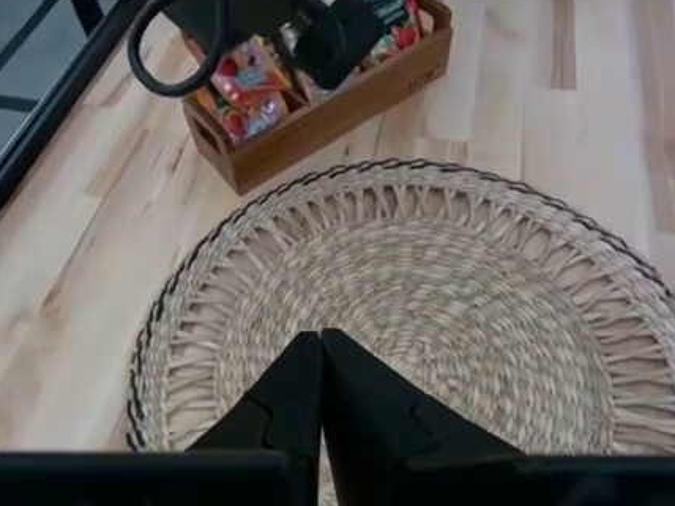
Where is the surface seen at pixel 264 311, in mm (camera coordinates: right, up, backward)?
(-54, -42, -368)

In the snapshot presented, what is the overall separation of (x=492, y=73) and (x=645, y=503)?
0.528 m

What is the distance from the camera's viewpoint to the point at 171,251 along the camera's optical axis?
40.7cm

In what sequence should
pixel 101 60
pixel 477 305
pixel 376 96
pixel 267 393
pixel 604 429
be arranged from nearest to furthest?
pixel 267 393 < pixel 604 429 < pixel 477 305 < pixel 376 96 < pixel 101 60

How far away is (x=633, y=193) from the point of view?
0.427 m

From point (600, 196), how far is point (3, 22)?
2.604m

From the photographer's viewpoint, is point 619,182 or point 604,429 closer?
point 604,429

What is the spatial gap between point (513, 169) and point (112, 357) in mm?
351

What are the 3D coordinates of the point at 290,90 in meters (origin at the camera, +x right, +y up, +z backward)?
(-0.040, 0.137, -0.433)

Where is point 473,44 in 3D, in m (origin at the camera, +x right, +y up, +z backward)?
(0.136, 0.211, -0.543)

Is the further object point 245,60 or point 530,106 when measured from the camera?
point 530,106

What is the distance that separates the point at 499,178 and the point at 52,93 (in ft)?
1.448

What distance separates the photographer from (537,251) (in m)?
0.392

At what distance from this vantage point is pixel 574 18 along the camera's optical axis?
1.837ft

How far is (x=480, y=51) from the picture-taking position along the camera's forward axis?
53.5cm

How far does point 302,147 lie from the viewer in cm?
45.0

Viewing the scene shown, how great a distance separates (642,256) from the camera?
15.48 inches

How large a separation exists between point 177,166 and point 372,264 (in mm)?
208

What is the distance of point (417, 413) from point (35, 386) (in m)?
0.363

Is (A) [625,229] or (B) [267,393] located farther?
(A) [625,229]

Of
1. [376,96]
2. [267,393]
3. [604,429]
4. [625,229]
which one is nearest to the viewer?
[267,393]

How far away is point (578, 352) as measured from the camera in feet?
1.137

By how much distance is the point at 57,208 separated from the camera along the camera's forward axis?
436 millimetres
